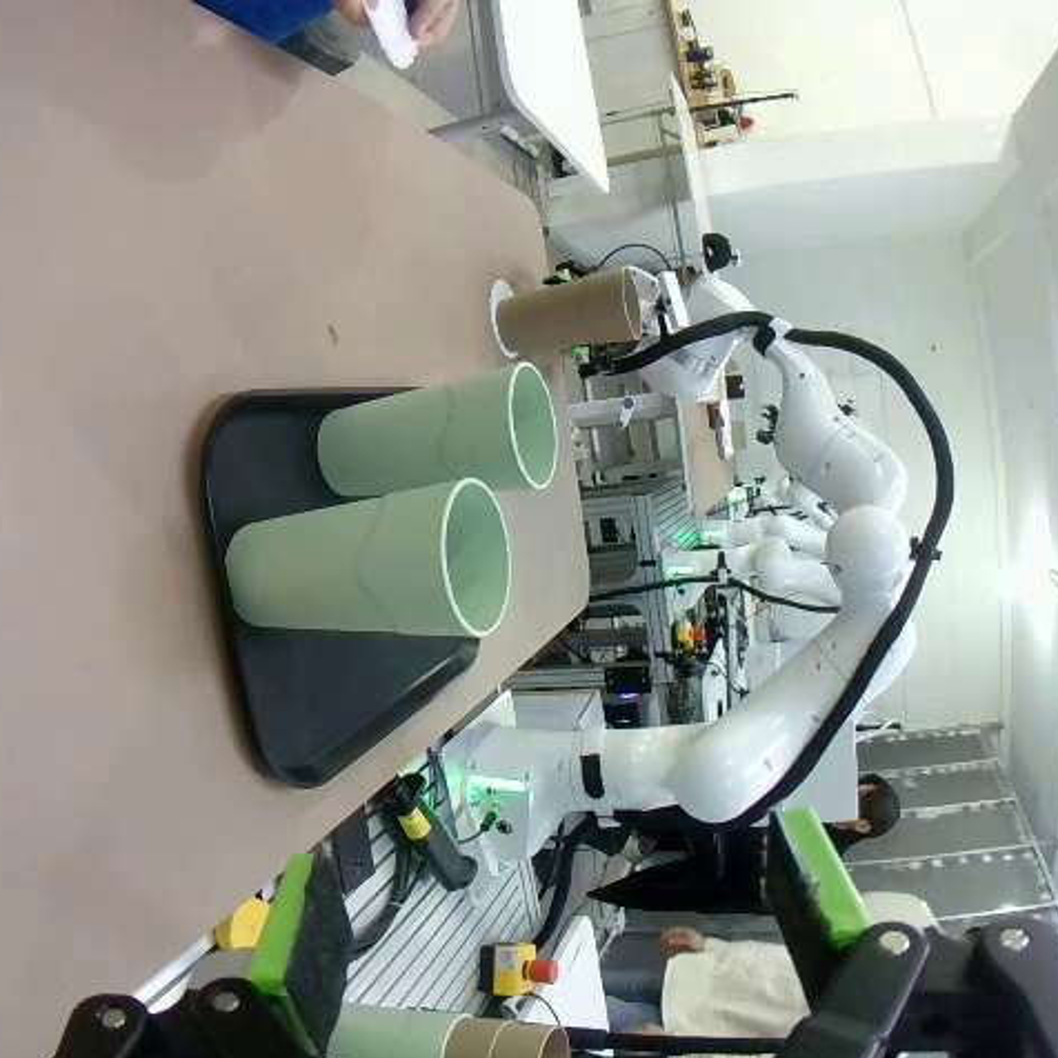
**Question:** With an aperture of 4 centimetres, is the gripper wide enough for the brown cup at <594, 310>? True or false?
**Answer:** False.

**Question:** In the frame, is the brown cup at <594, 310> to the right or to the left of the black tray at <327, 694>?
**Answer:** Right.

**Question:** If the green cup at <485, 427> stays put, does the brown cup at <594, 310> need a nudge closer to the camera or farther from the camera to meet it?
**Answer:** Closer.

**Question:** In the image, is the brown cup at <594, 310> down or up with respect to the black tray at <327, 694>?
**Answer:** Up.

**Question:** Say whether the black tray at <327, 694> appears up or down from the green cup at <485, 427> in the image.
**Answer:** Down.

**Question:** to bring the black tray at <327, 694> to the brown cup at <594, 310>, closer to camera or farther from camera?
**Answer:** Farther.

